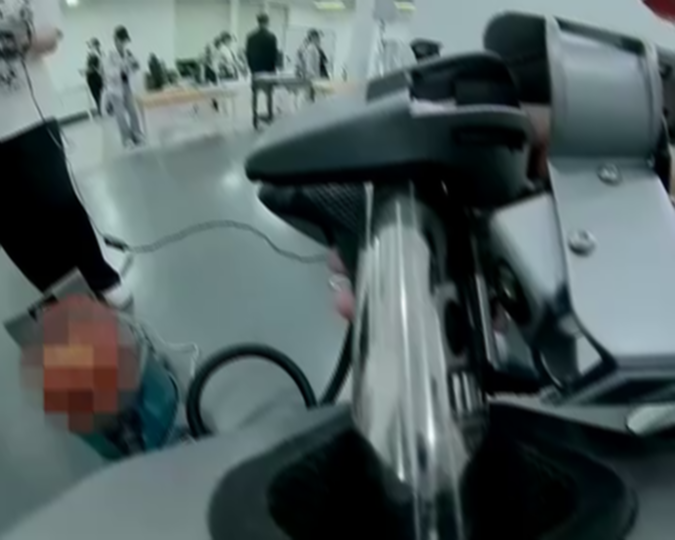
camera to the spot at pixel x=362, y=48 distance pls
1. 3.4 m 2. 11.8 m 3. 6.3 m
1
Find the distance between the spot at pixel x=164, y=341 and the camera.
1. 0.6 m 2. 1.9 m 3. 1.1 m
3
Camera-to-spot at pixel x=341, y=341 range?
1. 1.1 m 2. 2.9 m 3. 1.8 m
1
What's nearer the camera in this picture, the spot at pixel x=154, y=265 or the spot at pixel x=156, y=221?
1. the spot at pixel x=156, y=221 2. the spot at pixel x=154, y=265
2
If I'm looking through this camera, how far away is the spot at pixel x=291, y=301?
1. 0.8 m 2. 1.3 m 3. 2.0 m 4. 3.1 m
2
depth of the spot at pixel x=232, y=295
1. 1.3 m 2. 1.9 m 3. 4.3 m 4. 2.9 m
1
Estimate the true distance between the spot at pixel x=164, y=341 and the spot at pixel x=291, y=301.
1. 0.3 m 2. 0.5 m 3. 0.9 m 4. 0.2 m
2
